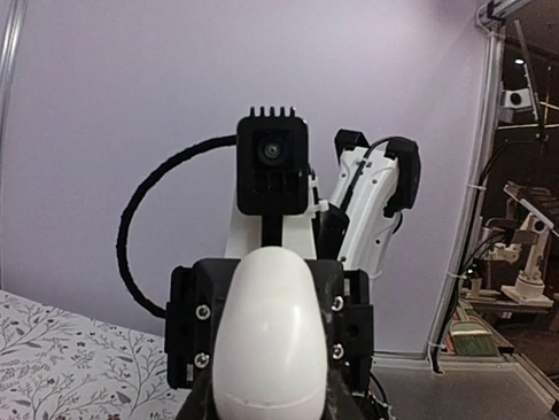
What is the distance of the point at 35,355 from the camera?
54.2 cm

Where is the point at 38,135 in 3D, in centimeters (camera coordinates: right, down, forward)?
(-51.9, -15.4, 72.3)

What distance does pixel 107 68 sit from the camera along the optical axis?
0.698 metres

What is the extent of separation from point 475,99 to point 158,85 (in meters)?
0.625

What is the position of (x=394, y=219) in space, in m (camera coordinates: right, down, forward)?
(0.143, 0.013, 0.476)

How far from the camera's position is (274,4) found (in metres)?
0.673

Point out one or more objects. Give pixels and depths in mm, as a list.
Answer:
- case (265, 349): 73 mm

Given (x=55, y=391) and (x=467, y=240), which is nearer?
(x=55, y=391)

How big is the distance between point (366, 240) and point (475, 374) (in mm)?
570

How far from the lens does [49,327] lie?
64.1 cm

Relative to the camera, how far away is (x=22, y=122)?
719 millimetres

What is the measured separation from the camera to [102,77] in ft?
2.301

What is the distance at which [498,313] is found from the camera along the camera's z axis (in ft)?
3.708

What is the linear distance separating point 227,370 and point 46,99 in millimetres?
843

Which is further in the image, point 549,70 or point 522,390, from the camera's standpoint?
point 549,70

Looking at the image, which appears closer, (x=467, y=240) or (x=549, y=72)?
(x=467, y=240)

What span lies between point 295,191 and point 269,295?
0.107 meters

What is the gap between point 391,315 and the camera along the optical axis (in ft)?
2.515
